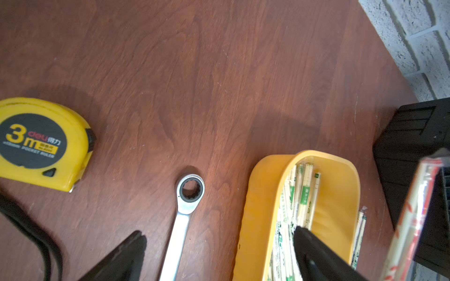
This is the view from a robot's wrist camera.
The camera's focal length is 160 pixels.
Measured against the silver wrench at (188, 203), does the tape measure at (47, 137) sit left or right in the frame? left
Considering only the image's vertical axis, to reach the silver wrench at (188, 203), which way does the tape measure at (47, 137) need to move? down
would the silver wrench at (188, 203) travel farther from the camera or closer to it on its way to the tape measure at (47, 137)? closer
